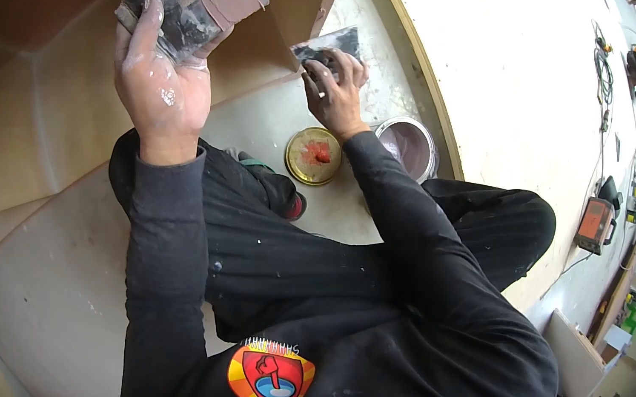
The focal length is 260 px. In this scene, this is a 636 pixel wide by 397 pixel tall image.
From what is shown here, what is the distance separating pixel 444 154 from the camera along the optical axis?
75.2 centimetres

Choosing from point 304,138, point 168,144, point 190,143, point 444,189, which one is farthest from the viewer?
point 304,138

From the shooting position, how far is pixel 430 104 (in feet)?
2.304

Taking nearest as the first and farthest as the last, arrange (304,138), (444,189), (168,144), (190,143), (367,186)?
(168,144) < (190,143) < (367,186) < (444,189) < (304,138)

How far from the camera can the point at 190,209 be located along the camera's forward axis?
23.6 cm

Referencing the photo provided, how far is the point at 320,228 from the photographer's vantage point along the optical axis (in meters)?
0.736

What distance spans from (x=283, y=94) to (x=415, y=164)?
0.392 m

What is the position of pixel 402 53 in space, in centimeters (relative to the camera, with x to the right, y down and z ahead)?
(26.4, -43.8, 69.0)

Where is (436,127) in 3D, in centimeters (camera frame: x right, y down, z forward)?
(36.6, -21.1, 73.0)

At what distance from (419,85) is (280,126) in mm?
434

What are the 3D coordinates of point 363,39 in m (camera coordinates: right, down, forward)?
(0.136, -0.457, 0.652)

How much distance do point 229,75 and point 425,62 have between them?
540mm

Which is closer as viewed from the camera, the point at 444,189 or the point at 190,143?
the point at 190,143

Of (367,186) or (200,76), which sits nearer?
(200,76)

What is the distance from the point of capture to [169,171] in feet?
0.642

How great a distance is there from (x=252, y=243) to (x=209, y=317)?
0.217 meters

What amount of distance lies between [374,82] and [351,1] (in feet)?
0.890

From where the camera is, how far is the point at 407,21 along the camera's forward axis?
59.7 centimetres

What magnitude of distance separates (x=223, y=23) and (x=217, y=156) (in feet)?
0.798

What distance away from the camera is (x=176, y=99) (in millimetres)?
161

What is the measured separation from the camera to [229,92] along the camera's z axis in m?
0.609

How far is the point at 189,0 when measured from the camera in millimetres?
133
